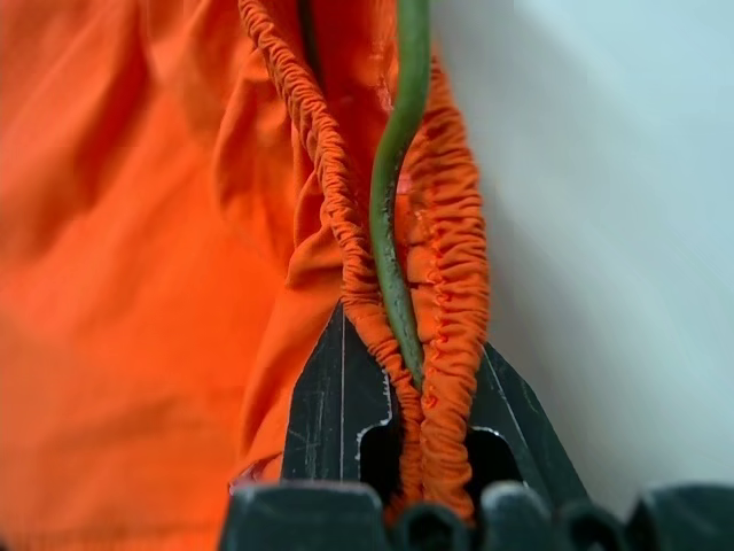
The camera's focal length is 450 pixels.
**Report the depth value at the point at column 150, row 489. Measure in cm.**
13.8 centimeters.

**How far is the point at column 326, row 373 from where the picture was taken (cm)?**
6.6 centimeters.

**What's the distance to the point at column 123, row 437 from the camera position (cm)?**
14.2 centimeters.

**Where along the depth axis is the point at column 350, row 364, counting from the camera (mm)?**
66 millimeters.

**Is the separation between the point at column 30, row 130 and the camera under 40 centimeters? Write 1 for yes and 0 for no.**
1

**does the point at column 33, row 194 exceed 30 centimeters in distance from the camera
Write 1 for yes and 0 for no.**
0

